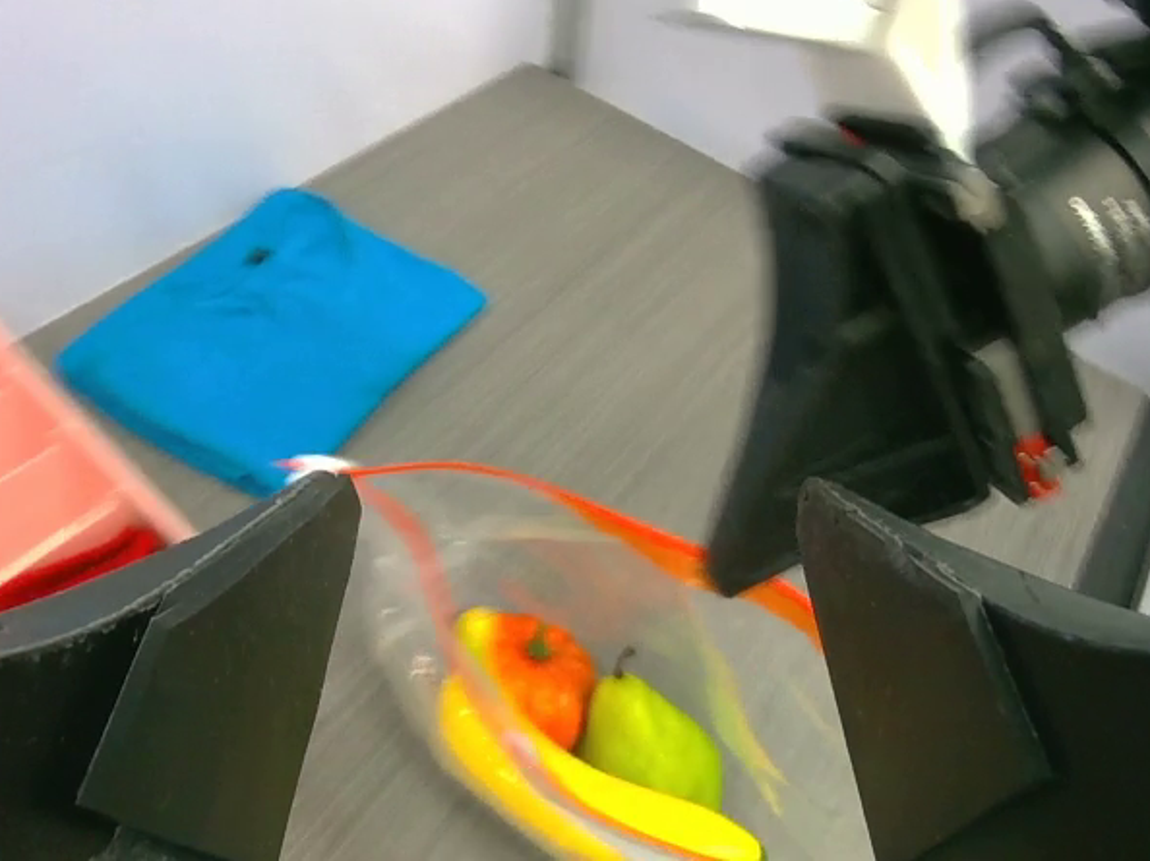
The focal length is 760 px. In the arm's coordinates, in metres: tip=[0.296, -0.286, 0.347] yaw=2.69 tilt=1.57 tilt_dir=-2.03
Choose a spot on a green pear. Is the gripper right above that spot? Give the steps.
Green pear: pixel (639, 740)
Where the gripper would land: (537, 776)
Gap right in the image ≈ 0.048 m
Gap up in the image ≈ 0.022 m
Image right, in the arm's axes = (cos(yaw), sin(yaw)) = (cos(2.69), sin(2.69)) = (-0.900, 0.436)
Image up, in the arm's axes = (-sin(yaw), cos(yaw)) = (-0.436, -0.900)
Move = gap right × image right + gap up × image up = 0.048 × (-0.900, 0.436) + 0.022 × (-0.436, -0.900) = (-0.053, 0.001) m
Target = tip + move = (0.296, -0.286) + (-0.053, 0.001) = (0.243, -0.285) m
Length of the move = √((-0.053)² + 0.001²) = 0.053 m
Lined up (within 0.02 m)? 0.053 ≥ 0.02, so no
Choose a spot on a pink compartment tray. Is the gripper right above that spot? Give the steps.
Pink compartment tray: pixel (55, 492)
Where the gripper would land: (537, 776)
Gap right in the image ≈ -0.292 m
Gap up in the image ≈ 0.166 m
Image right, in the arm's axes = (cos(yaw), sin(yaw)) = (cos(2.69), sin(2.69)) = (-0.900, 0.436)
Image up, in the arm's axes = (-sin(yaw), cos(yaw)) = (-0.436, -0.900)
Move = gap right × image right + gap up × image up = -0.292 × (-0.900, 0.436) + 0.166 × (-0.436, -0.900) = (0.190, -0.277) m
Target = tip + move = (0.296, -0.286) + (0.190, -0.277) = (0.486, -0.563) m
Length of the move = √(0.190² + (-0.277)²) = 0.336 m
Lined up (within 0.02 m)? 0.336 ≥ 0.02, so no
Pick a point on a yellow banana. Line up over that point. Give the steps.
Yellow banana: pixel (688, 827)
Where the gripper would land: (537, 776)
Gap right in the image ≈ 0.066 m
Gap up in the image ≈ -0.016 m
Image right, in the arm's axes = (cos(yaw), sin(yaw)) = (cos(2.69), sin(2.69)) = (-0.900, 0.436)
Image up, in the arm's axes = (-sin(yaw), cos(yaw)) = (-0.436, -0.900)
Move = gap right × image right + gap up × image up = 0.066 × (-0.900, 0.436) + (-0.016) × (-0.436, -0.900) = (-0.052, 0.043) m
Target = tip + move = (0.296, -0.286) + (-0.052, 0.043) = (0.244, -0.243) m
Length of the move = √((-0.052)² + 0.043²) = 0.067 m
Already lined up (within 0.02 m)? 0.067 ≥ 0.02, so no
